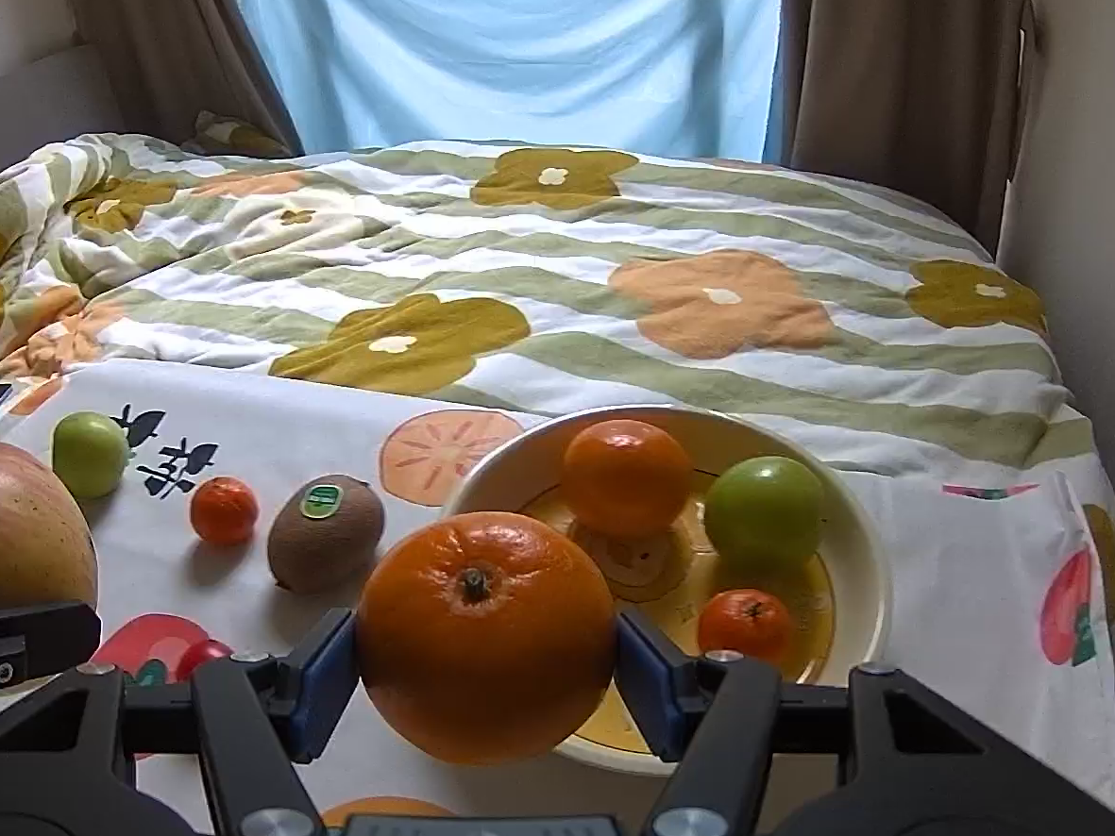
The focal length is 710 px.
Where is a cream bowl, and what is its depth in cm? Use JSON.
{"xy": [864, 528], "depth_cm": 28.3}
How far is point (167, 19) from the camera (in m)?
1.432
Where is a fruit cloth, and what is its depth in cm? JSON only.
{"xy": [972, 557], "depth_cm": 29.7}
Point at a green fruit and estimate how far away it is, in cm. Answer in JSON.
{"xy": [765, 514], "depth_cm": 28.1}
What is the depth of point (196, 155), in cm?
148.7
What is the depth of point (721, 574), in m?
0.306
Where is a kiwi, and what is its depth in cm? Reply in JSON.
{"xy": [326, 533], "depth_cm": 31.4}
